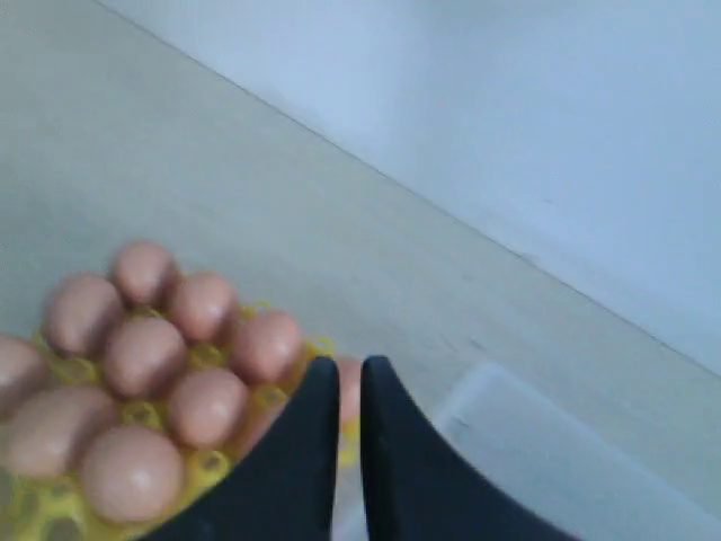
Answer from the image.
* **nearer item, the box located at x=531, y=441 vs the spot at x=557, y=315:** The box located at x=531, y=441
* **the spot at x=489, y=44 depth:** 44 centimeters
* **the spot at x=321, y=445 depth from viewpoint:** 8 centimeters
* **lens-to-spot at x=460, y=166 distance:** 51 centimeters
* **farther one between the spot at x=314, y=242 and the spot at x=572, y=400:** The spot at x=314, y=242
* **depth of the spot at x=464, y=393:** 40 centimeters
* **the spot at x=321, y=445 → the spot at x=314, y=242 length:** 40 centimeters
